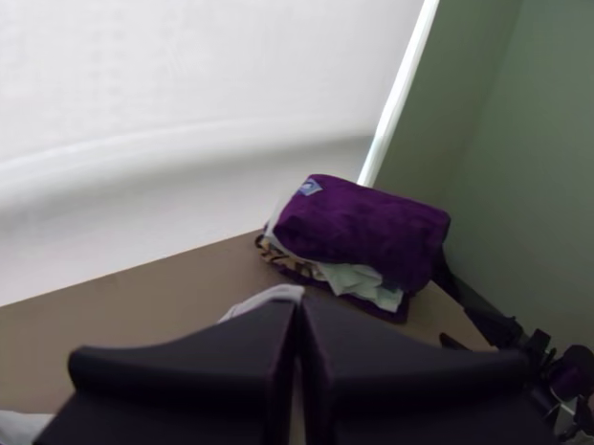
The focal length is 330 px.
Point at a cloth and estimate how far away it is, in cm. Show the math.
Pixel: (346, 224)
Endpoints: (286, 205), (437, 255)
Size in pixels = √((437 − 286)² + (255 − 205)²) = 159 px
Real size ≈ 29.1 cm
Distance = focal length × real size ÷ size in pixels = 330 × 29.1 ÷ 159 = 60.4 cm
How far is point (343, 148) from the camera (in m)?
0.96
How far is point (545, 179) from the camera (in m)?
1.35
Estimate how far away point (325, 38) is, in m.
0.66
